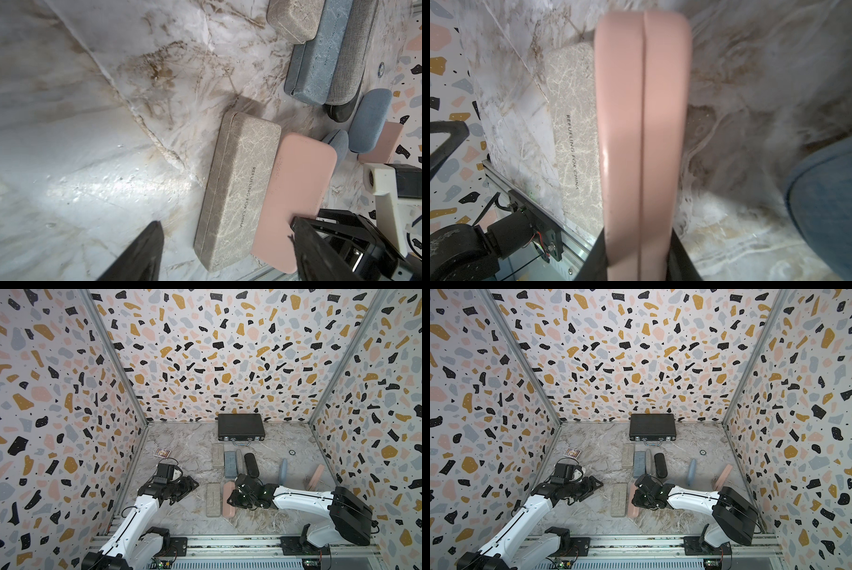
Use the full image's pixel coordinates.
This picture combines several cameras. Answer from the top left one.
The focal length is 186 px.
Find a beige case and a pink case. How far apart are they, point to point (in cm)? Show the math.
Beige case: pixel (239, 187), depth: about 19.1 cm
Pink case: pixel (294, 195), depth: about 23.2 cm
Offset across the image: about 7.5 cm
Depth offset = 23.2 - 19.1 = 4.1 cm
Straight-line distance = sqrt(offset across the image^2 + depth offset^2) = sqrt(7.5^2 + 4.1^2) = 8.5 cm
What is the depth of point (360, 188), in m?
0.638
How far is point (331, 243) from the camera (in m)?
0.233
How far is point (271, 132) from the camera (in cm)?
20.8
